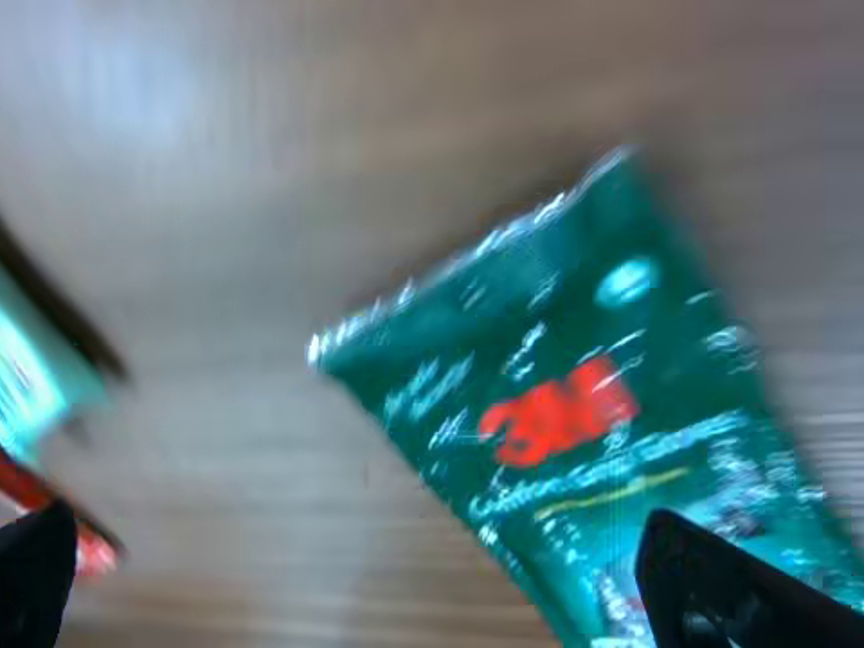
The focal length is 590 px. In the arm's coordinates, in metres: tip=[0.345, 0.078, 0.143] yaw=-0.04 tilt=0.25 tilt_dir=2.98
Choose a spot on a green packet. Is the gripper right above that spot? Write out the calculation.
Green packet: at (551, 368)
Spot straight below the gripper: (452, 268)
Offset right in the picture ≈ 0.041 m
Offset up in the picture ≈ -0.036 m
Picture right, in the arm's axes = (cos(yaw), sin(yaw)) = (cos(-0.04), sin(-0.04)) = (0.999, -0.040)
Picture up, in the arm's axes = (-sin(yaw), cos(yaw)) = (0.040, 0.999)
Move = offset right * picture right + offset up * picture up = 0.041 * (0.999, -0.040) + (-0.036) * (0.040, 0.999) = (0.040, -0.038) m
Goal = tip + move = (0.345, 0.078) + (0.040, -0.038) = (0.385, 0.040) m
Distance to move = sqrt(0.040^2 + (-0.038)^2) = 0.055 m
Lined up (within 0.02 m)? 0.055 >= 0.02, so no
